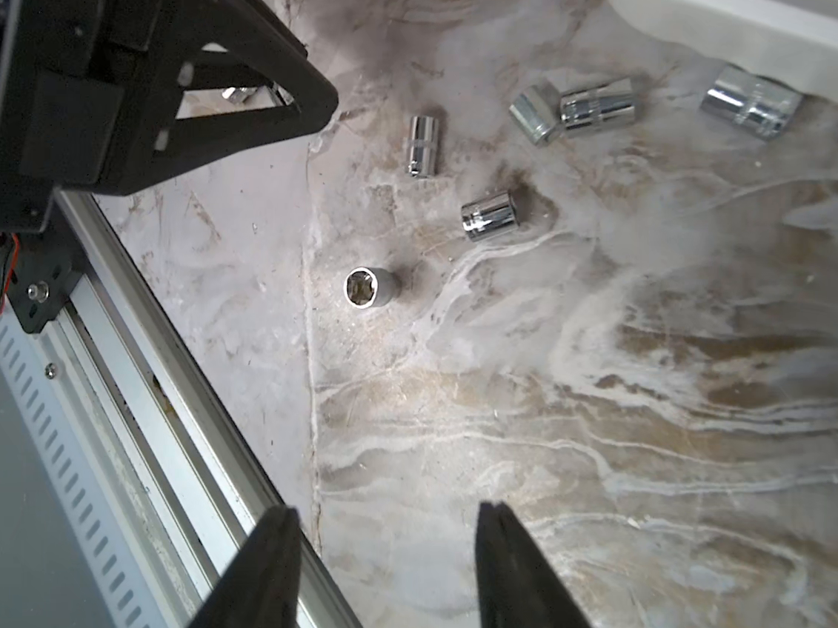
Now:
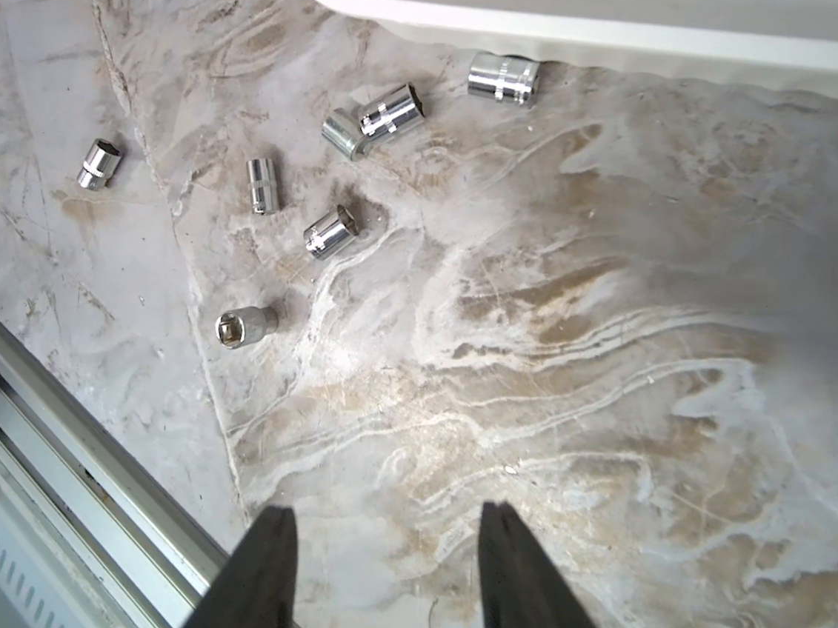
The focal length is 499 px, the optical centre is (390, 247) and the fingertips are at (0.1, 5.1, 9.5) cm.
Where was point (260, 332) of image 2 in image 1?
[387, 298]
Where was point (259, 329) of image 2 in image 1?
[387, 296]
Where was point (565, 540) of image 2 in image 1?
[680, 616]
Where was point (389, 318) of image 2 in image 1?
[530, 323]
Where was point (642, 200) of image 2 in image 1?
out of view
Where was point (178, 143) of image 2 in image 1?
[332, 77]
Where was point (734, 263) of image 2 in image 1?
out of view
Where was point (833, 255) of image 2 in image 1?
out of view
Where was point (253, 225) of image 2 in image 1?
[396, 184]
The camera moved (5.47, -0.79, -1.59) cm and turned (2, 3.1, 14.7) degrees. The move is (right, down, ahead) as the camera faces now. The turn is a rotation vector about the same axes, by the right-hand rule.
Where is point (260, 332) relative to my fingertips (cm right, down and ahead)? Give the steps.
Match in image 1: (387, 298)
Lens distortion: small
Without the rotation = (387, 298) rotated by (-2, -3.1, -14.7) degrees = (376, 318)
Disparity in x = 376 - 260 = 116 px
Pixels from centre = 376 - 390 = -14 px
Depth = (focal length · move right - pixels from centre · move ahead) / disparity = (499 · 5.47 - (-14) · (-1.59)) / 116 = (2729.53 - 22.26) / 116 = 2707.27 / 116 = 23.3 cm
Right of the camera ≈ -6.1 cm
Down from the camera ≈ 3.7 cm
Offset = (right, down, depth) - fingertips = (-6.1, 3.7, 23.3) - (0.1, 5.1, 9.5) = (-6.2, -1.4, 13.8) cm
Between the fingers? no
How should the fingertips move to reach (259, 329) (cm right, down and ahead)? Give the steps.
Match in image 1: (387, 296)
Lens distortion: small
Without the rotation = (387, 296) rotated by (-2, -3.1, -14.7) degrees = (375, 316)
Disparity in x = 375 - 259 = 116 px
Pixels from centre = 375 - 390 = -15 px
Depth = (focal length · move right - pixels from centre · move ahead) / disparity = (499 · 5.47 - (-15) · (-1.59)) / 116 = (2729.53 - 23.85) / 116 = 2705.68 / 116 = 23.3 cm
Right of the camera ≈ -6.1 cm
Down from the camera ≈ 3.6 cm
Offset = (right, down, depth) - fingertips = (-6.1, 3.6, 23.3) - (0.1, 5.1, 9.5) = (-6.2, -1.5, 13.8) cm
Between the fingers? no
